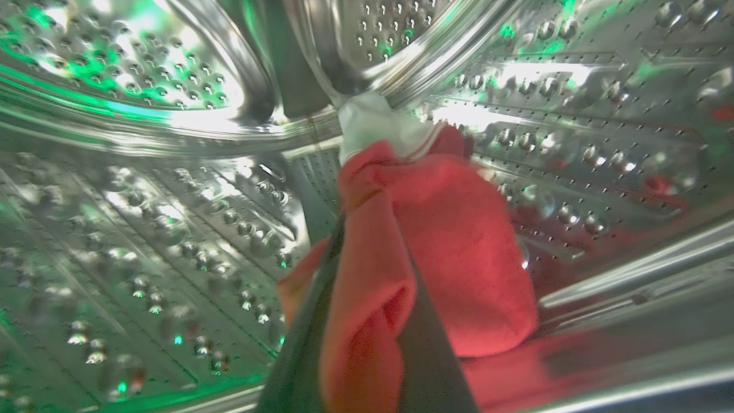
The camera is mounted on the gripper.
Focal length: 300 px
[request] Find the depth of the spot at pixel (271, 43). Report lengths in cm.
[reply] Around 29.2cm.
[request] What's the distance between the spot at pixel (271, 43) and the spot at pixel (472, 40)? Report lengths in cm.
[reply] About 20.6cm, straight-line.
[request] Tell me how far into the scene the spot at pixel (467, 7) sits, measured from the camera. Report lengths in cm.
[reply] Roughly 28.6cm from the viewpoint.
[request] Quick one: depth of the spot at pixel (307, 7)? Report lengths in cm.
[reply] The depth is 27.4cm.
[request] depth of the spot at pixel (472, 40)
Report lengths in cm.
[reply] It's about 30.5cm away.
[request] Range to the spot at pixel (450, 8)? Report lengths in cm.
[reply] It's 29.5cm away.
